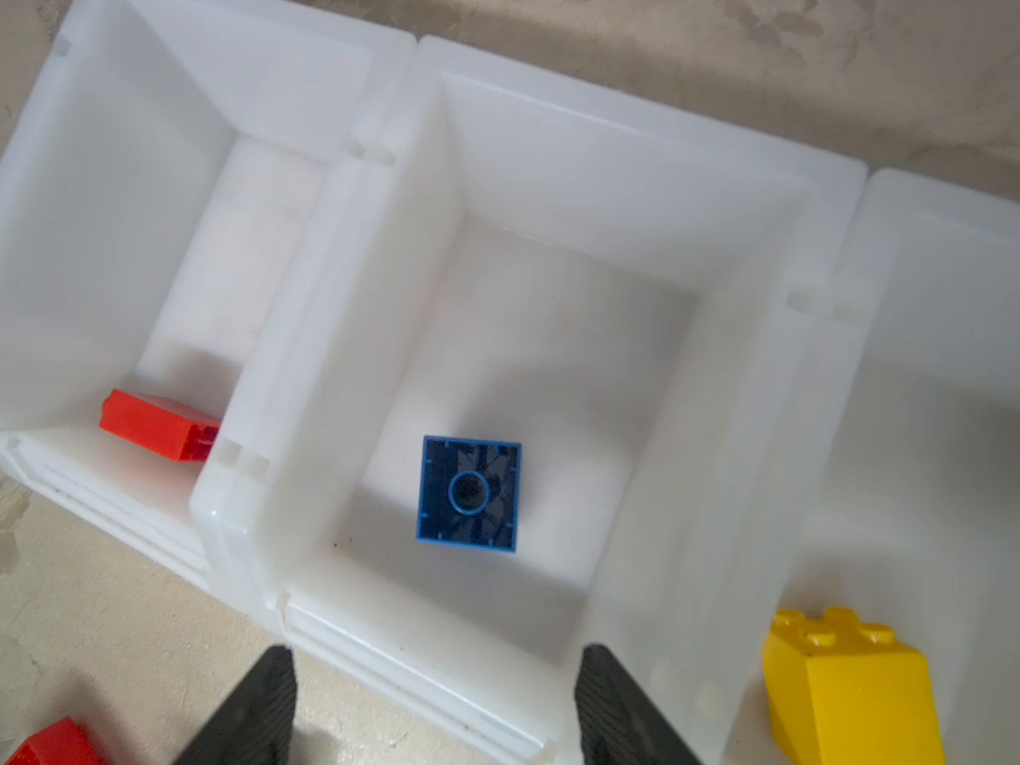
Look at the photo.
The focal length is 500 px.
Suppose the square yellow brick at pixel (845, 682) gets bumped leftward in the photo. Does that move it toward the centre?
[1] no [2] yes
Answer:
[2] yes
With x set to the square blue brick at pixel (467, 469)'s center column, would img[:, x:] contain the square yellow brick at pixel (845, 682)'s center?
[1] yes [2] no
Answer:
[1] yes
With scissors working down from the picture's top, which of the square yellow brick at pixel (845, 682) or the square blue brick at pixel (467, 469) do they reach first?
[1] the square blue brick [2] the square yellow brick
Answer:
[1] the square blue brick
